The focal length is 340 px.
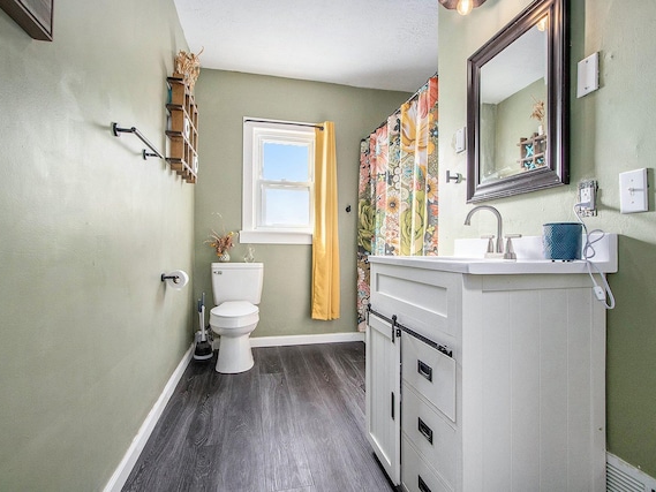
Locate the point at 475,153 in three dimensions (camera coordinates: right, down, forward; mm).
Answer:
(707, -440, 1617)

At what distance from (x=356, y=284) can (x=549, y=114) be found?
233 centimetres

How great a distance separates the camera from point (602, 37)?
104 centimetres

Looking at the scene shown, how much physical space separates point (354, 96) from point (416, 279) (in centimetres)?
267

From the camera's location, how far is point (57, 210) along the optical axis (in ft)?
3.05

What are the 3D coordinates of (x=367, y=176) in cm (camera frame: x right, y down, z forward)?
(37, -64, 318)

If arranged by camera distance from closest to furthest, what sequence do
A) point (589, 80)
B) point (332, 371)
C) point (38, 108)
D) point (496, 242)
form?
point (38, 108), point (589, 80), point (496, 242), point (332, 371)

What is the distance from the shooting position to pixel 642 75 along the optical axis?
93 centimetres

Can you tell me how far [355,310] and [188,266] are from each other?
5.08ft

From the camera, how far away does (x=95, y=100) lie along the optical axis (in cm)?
114

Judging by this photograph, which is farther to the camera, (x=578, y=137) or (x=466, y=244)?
(x=466, y=244)

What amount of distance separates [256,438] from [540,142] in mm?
1771

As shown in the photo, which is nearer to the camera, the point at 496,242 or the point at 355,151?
the point at 496,242

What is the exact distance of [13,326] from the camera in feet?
2.52

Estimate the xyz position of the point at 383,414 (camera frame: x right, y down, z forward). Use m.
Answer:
(0.22, 0.66, 1.34)

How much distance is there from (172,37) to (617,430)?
2.85 m

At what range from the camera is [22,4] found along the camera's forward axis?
714mm

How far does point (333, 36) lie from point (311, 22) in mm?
213

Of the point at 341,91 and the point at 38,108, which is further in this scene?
the point at 341,91

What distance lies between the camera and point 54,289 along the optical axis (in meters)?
0.92

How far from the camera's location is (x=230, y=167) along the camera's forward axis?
309cm

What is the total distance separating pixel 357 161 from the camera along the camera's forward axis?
3315 mm

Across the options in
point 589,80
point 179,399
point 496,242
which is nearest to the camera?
point 589,80
